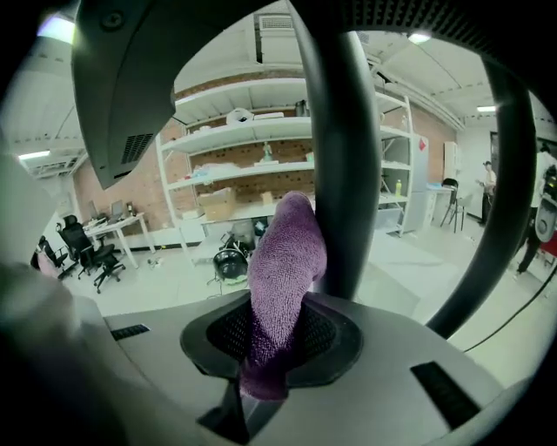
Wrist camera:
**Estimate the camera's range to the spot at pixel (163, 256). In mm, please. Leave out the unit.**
1770

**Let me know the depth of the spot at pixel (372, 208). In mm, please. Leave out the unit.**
83

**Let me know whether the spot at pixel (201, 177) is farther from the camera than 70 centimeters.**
Yes

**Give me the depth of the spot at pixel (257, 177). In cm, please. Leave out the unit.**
177.3

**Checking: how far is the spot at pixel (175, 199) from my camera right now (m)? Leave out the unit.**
1.788

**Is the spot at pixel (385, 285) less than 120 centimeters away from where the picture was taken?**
Yes

